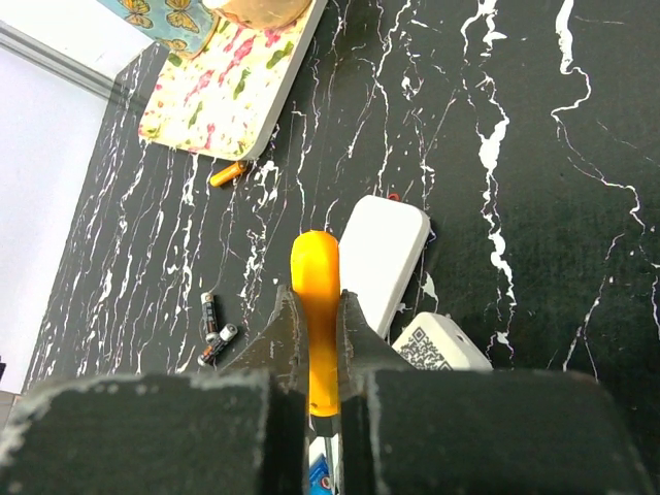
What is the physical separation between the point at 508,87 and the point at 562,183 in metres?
0.065

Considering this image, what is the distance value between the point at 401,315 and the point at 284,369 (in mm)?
146

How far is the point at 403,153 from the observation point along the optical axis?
0.248 metres

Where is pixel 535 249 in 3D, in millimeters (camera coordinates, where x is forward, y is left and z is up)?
(182, -91, 1)

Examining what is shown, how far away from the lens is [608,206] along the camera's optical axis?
0.167m

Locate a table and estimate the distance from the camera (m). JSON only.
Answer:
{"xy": [217, 330], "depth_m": 0.321}

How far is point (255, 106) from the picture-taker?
373 mm

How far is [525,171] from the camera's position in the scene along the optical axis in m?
0.195

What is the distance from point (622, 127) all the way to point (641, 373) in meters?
0.102

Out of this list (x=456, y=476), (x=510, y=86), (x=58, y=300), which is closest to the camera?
(x=456, y=476)

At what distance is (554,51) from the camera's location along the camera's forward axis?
0.201 meters

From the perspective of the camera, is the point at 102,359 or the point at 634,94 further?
the point at 102,359

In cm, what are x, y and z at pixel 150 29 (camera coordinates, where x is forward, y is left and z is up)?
(46.0, 21.2, 25.6)

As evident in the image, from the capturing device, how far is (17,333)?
64.2 centimetres

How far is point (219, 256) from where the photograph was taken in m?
0.353

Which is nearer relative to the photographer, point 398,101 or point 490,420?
point 490,420

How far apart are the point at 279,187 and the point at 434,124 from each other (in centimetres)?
13.4

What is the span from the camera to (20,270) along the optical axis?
0.653 metres
